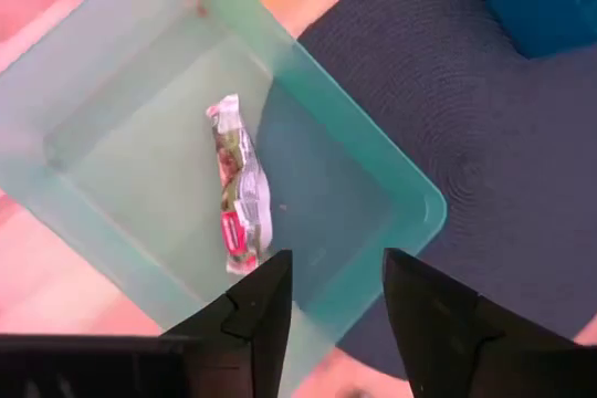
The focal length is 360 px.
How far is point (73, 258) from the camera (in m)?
0.264
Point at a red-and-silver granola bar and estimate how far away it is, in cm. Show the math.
Position in the image: (238, 182)
Endpoints: (221, 186), (266, 181)
Span in pixels = sqrt((266 - 221)^2 + (186 - 181)^2) = 45 px
Actual span: about 3.4 cm
Distance from the camera = focal length * actual span / span in pixels = 360 * 3.4 / 45 = 27.2 cm
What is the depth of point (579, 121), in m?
0.344
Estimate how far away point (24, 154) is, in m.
0.243
